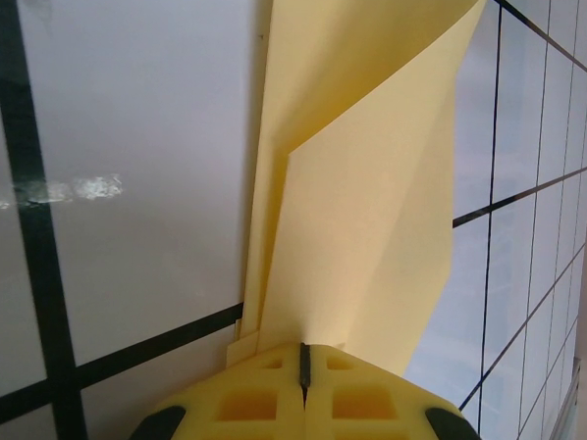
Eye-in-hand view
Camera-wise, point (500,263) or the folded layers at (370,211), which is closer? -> folded layers at (370,211)
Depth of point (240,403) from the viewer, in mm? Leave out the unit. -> 71
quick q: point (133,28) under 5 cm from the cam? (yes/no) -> no
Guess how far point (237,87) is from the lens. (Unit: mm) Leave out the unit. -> 78
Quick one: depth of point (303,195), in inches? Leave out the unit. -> 3.5
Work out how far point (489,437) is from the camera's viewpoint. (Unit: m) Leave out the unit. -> 0.242
